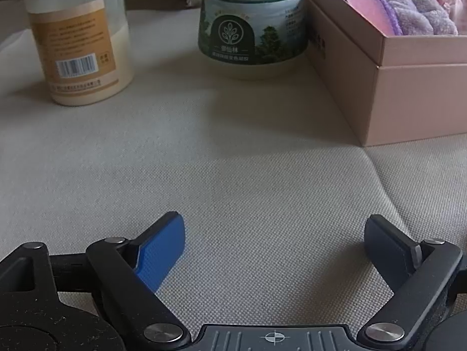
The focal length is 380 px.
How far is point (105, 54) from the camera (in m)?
0.24
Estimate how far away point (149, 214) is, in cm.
17.0
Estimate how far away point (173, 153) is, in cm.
20.6
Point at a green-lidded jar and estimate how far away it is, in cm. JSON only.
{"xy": [252, 17], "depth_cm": 24.3}
